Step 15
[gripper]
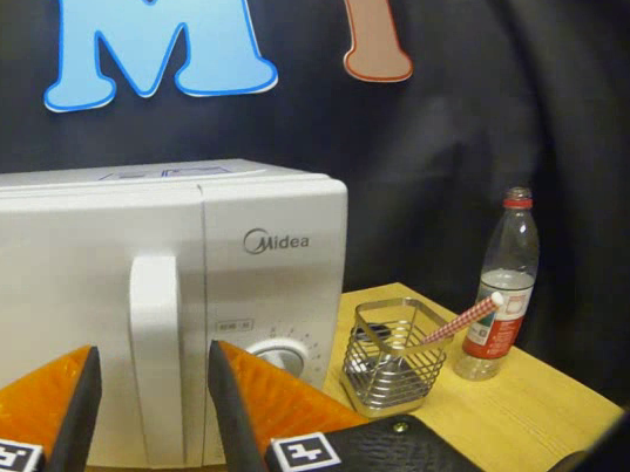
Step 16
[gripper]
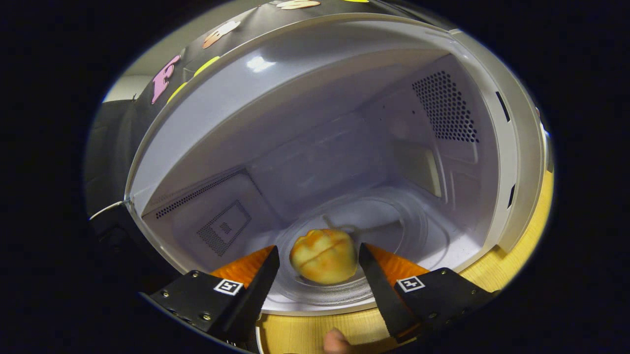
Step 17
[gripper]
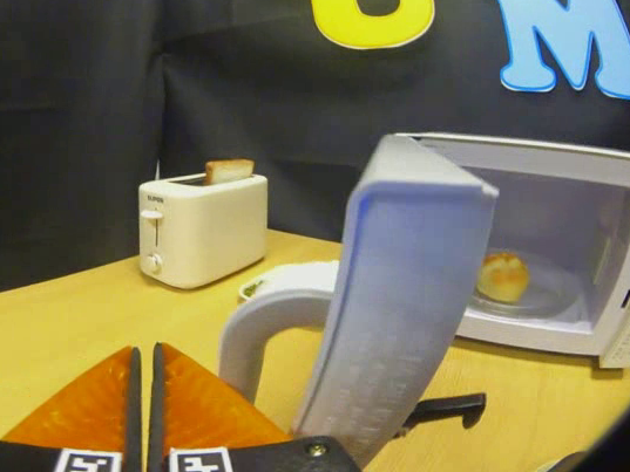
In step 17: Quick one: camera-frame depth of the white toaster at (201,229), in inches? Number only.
19.6
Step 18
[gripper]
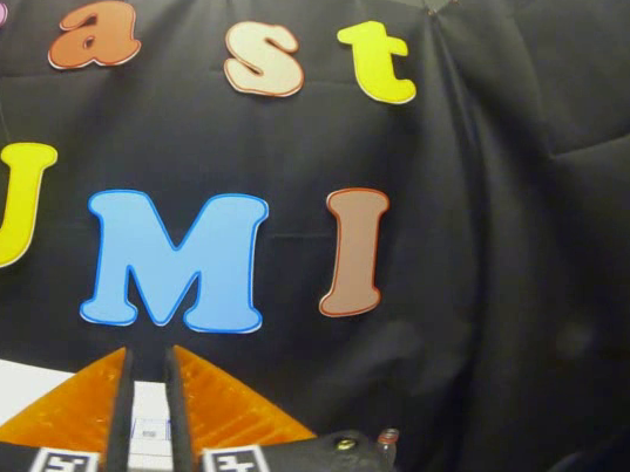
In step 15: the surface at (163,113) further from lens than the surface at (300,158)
No.
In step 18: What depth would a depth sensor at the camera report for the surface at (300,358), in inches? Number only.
28.6
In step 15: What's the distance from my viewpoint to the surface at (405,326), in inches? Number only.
16.1
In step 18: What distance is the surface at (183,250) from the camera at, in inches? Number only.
25.6
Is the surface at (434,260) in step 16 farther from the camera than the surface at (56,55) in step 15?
No.
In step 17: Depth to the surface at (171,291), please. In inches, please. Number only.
20.8
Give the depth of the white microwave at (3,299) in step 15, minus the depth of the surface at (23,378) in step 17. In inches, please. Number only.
-5.4
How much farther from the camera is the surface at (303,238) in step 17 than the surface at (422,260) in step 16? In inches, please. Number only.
28.8
